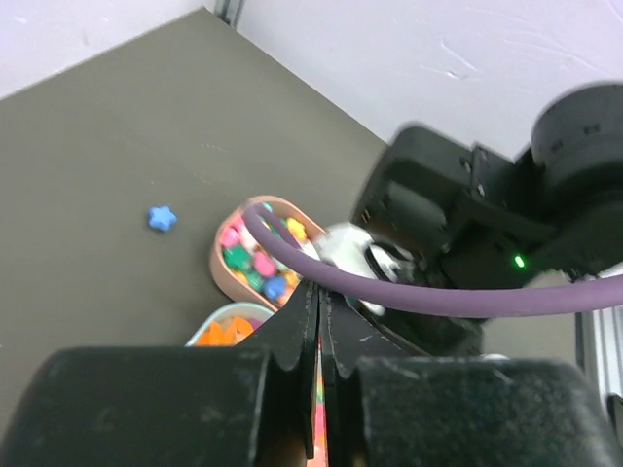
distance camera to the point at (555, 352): 500mm
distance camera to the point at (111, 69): 414mm
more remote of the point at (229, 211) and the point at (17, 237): the point at (229, 211)
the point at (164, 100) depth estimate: 424mm
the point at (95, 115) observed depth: 377mm
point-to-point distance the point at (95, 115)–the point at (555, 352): 618mm
